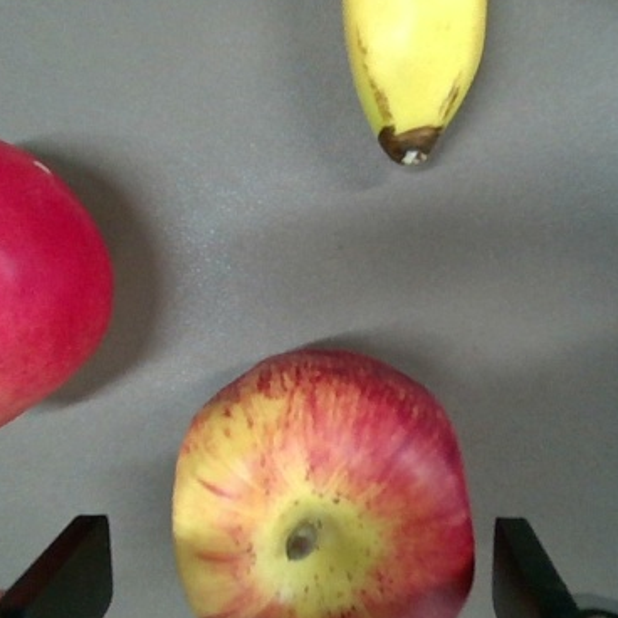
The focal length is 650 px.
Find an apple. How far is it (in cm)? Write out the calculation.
Pixel: (324, 544)
Endpoints: (173, 533), (468, 496)
Apparent size = √((468 - 173)² + (533 - 496)²) = 297 px
Actual size ≈ 6.1 cm
Depth = focal length · actual size / apparent size = 650 · 6.1 / 297 = 13.4 cm
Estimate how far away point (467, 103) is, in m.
0.184
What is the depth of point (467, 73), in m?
0.159
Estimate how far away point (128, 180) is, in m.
0.189
